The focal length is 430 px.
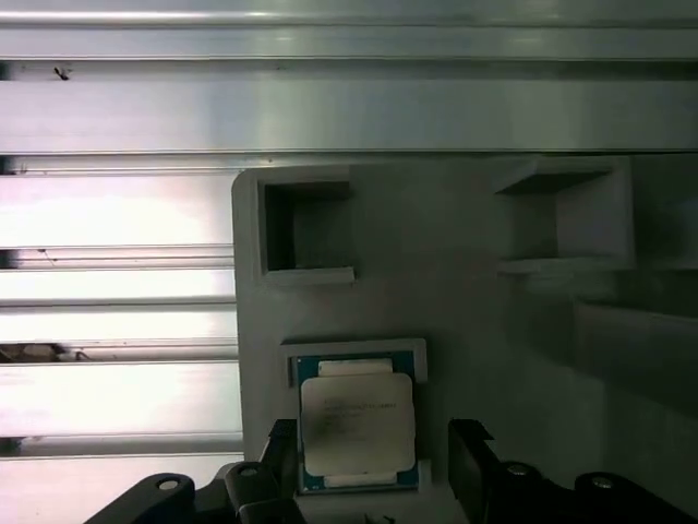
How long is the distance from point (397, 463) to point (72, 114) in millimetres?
196

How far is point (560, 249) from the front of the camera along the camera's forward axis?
17.8cm

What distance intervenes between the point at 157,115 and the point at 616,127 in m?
0.198

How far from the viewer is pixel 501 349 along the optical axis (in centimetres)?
18.1

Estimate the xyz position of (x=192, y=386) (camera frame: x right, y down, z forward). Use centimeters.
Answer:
(-6.6, 5.1, 18.4)

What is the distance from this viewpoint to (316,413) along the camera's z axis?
16.4 cm

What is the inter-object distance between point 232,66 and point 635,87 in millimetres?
174

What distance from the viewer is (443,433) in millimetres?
180

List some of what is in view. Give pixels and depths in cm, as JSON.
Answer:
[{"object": "cpu", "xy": [358, 428], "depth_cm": 16.5}]

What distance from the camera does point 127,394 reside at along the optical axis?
0.184 m

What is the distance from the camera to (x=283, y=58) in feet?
0.602

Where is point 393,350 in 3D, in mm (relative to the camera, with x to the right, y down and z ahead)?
(18, 32, 168)

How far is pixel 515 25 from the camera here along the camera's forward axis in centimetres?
18.6

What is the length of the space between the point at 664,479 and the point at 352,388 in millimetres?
143

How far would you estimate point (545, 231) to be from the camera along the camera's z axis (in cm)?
18.0
